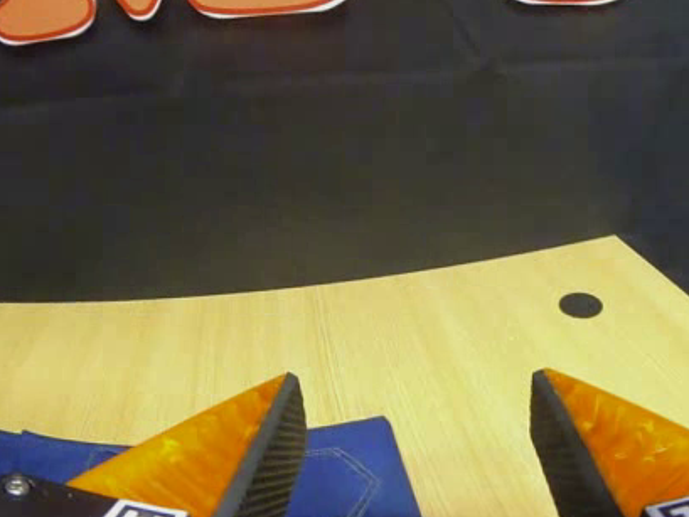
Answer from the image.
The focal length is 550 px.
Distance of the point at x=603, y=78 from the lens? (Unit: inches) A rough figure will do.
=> 21
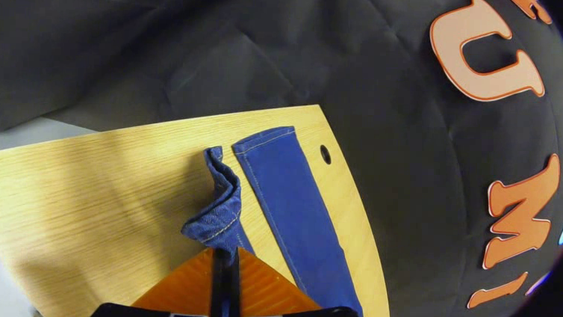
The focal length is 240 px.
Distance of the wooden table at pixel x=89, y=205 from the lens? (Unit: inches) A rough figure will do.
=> 6
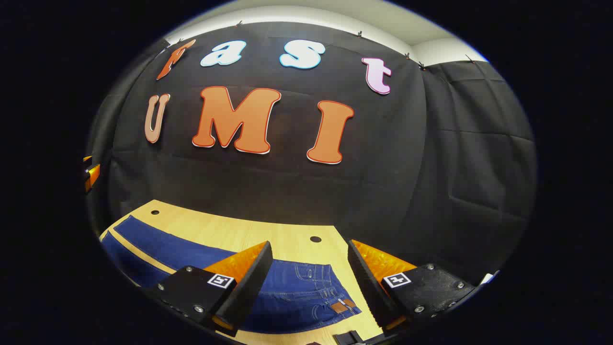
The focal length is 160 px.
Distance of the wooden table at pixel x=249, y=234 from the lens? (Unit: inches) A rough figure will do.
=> 23
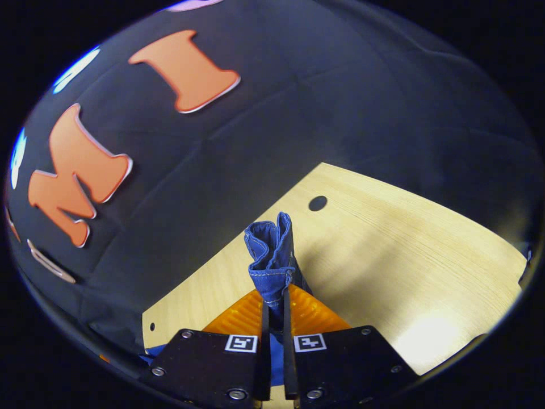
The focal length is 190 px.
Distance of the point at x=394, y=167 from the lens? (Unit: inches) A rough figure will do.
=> 20
